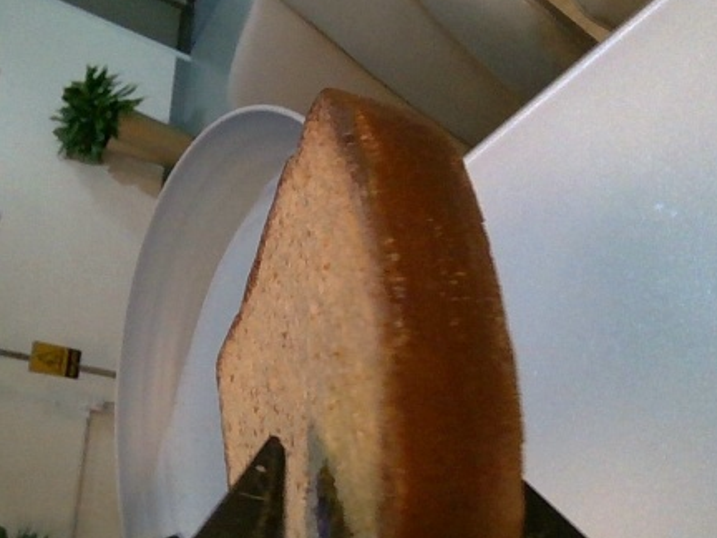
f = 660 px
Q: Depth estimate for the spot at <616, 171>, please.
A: That's 0.502 meters.
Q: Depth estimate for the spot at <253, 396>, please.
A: That's 0.142 meters.
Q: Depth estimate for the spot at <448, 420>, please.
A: That's 0.068 meters.
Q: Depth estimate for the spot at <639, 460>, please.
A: That's 0.416 meters.
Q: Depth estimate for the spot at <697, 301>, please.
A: That's 0.419 meters.
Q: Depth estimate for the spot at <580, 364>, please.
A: That's 0.475 meters.
